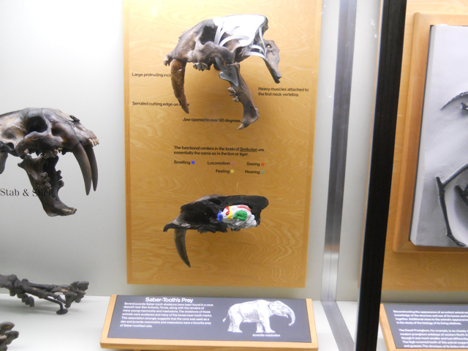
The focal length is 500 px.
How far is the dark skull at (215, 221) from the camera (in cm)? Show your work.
Endpoints: (177, 251), (266, 197)
Physical size ≈ 32.9 cm
Size in pixels = √((266 − 177)² + (251 − 197)²) = 104 px
Distance = focal length × physical size / size in pixels = 500 × 32.9 / 104 = 158.2 cm
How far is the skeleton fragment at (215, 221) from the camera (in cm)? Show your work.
Endpoints: (177, 251), (266, 197)
Physical size ≈ 33.0 cm
Size in pixels = √((266 − 177)² + (251 − 197)²) = 104 px
Distance = focal length × physical size / size in pixels = 500 × 33.0 / 104 = 158.7 cm
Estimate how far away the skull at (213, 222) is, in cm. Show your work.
Endpoints: (176, 250), (265, 196)
Physical size ≈ 32.7 cm
Size in pixels = √((265 − 176)² + (250 − 196)²) = 104 px
Distance = focal length × physical size / size in pixels = 500 × 32.7 / 104 = 157.2 cm
